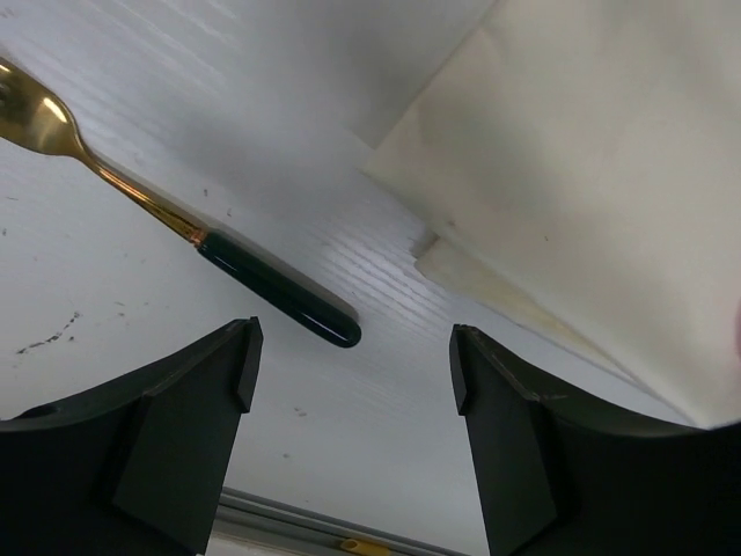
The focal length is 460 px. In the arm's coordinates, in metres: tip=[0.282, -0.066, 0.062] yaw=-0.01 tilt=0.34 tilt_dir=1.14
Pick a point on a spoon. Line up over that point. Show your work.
Spoon: pixel (37, 122)
Spot straight below the gripper: (339, 255)
Gap right in the image ~ -0.099 m
Gap up in the image ~ 0.059 m
Image right, in the arm's axes = (cos(yaw), sin(yaw)) = (cos(-0.01), sin(-0.01)) = (1.000, -0.010)
Image up, in the arm's axes = (-sin(yaw), cos(yaw)) = (0.010, 1.000)
Move = gap right * image right + gap up * image up = -0.099 * (1.000, -0.010) + 0.059 * (0.010, 1.000) = (-0.098, 0.060) m
New position = tip + move = (0.282, -0.066) + (-0.098, 0.060) = (0.184, -0.006) m
Distance to move = sqrt((-0.098)**2 + 0.060**2) = 0.115 m
Lined up before moving (within 0.02 m)? 0.115 >= 0.02, so no
